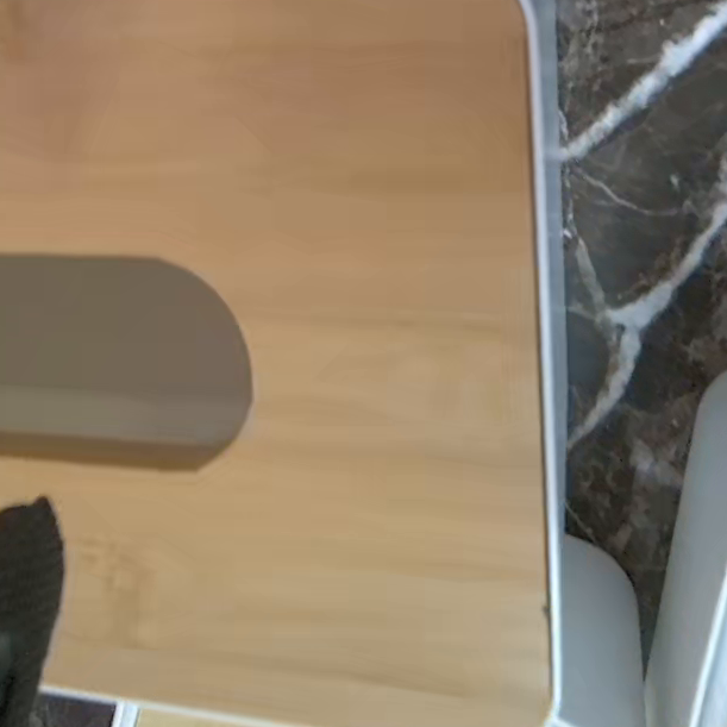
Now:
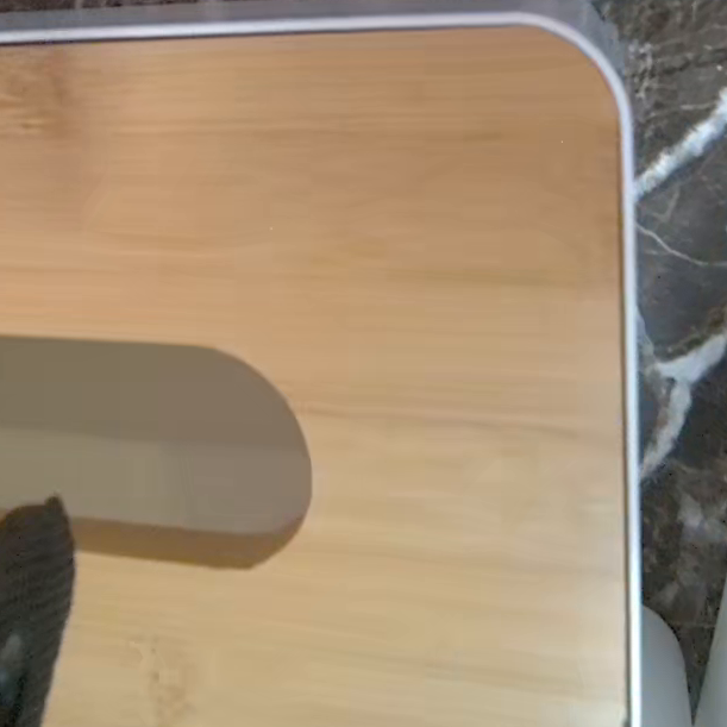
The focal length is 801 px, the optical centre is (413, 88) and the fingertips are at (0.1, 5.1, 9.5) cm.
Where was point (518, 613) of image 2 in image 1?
[442, 503]
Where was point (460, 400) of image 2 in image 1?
[387, 301]
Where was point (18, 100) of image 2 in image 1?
out of view
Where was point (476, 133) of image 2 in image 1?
[400, 47]
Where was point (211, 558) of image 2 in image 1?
[159, 463]
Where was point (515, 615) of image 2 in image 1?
[439, 506]
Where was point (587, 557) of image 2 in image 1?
[505, 447]
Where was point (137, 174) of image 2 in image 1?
[91, 94]
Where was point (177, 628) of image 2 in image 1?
[129, 533]
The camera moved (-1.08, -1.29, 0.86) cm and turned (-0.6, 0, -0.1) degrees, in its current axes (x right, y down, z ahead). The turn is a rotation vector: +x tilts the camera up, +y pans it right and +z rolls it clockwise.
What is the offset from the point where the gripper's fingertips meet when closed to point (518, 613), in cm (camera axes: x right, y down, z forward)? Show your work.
In image 1: (442, 503)
Lens distortion: small
With the camera's turn undone = (442, 503) rotated by (0.6, 0, 0.1) degrees = (441, 492)
Shift in y = 492 - 613 = -121 px
Pixels from centre = 492 - 88 = 404 px
Depth = (focal length * move down - pixels from centre * move ahead) / shift = (801 * (-1.29) - 404 * 0.86) / (-121) = (-1033.29 - 347.44) / (-121) = -1380.73 / (-121) = 11.4 cm
Right of the camera ~ 1.5 cm
Down from the camera ~ 7.0 cm
From the fingertips = (right, down, depth) - fingertips = (1.5, 7.0, 11.4) - (0.1, 5.1, 9.5) = (1.4, 1.9, 1.9) cm
Between the fingers? no
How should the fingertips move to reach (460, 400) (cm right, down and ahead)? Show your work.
In image 1: (387, 301)
Lens distortion: small
With the camera's turn undone = (387, 301) rotated by (0.6, 0, 0.1) degrees = (387, 292)
Shift in y = 292 - 400 = -108 px
Pixels from centre = 292 - 88 = 204 px
Depth = (focal length * move down - pixels from centre * move ahead) / shift = (801 * (-1.29) - 204 * 0.86) / (-108) = (-1033.29 - 175.44) / (-108) = -1208.73 / (-108) = 11.2 cm
Right of the camera ~ 0.6 cm
Down from the camera ~ 4.0 cm
From the fingertips = (right, down, depth) - fingertips = (0.6, 4.0, 11.2) - (0.1, 5.1, 9.5) = (0.5, -1.1, 1.7) cm
Between the fingers? no
